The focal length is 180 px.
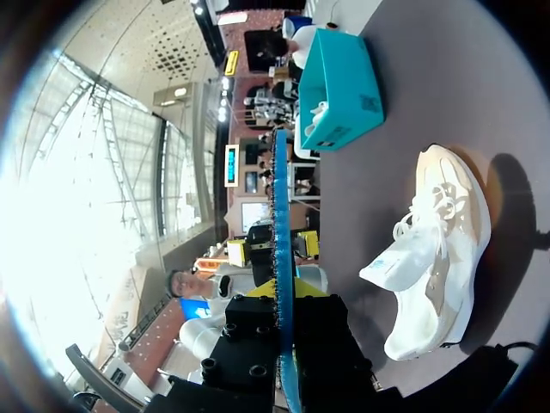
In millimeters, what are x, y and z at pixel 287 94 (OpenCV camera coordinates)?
(4, -2432, 3191)

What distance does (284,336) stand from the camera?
6.7 centimetres

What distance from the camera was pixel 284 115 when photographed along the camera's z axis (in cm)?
486.5

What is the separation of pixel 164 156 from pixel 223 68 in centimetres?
368.9

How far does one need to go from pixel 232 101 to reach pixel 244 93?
0.496 m

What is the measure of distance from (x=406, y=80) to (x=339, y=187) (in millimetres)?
471

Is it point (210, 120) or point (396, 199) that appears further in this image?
point (210, 120)

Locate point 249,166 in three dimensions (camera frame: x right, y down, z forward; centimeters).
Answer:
(-129.8, -155.7, 602.9)

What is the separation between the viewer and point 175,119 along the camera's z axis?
497.3cm

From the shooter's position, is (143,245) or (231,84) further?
(231,84)

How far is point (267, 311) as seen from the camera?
71 mm

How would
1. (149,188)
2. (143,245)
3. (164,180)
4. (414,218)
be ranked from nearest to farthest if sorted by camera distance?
(414,218)
(143,245)
(149,188)
(164,180)

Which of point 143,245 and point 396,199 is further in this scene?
point 143,245

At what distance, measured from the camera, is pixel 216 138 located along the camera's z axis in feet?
18.888

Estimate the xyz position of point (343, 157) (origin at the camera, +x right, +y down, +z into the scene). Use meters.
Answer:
(0.202, -0.197, 0.611)

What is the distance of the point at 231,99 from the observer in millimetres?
5213

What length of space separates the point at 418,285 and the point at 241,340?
22.4cm

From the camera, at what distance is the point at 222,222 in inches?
264.91

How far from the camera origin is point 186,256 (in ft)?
18.507

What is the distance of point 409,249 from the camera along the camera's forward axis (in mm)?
143

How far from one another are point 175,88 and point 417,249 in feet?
24.288

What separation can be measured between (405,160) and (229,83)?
6.685m

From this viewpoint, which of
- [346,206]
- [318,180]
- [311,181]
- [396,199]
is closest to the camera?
[396,199]
